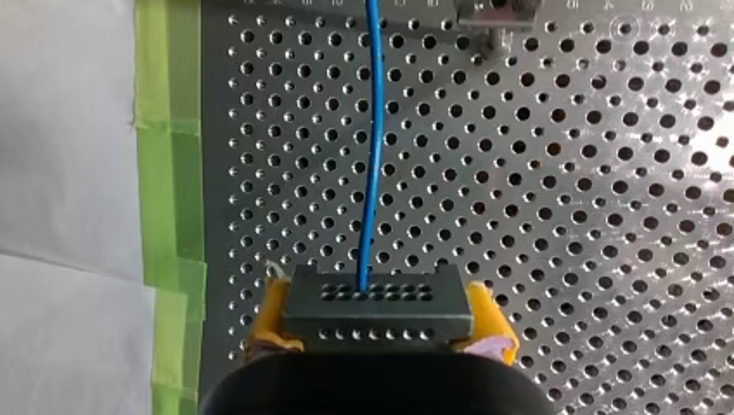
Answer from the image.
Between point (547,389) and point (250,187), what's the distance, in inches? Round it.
10 inches
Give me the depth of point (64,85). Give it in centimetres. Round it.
38 centimetres
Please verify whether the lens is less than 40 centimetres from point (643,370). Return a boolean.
True
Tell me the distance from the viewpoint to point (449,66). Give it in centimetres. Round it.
32 centimetres
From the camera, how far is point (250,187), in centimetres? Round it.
37 centimetres
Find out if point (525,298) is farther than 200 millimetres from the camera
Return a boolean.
True
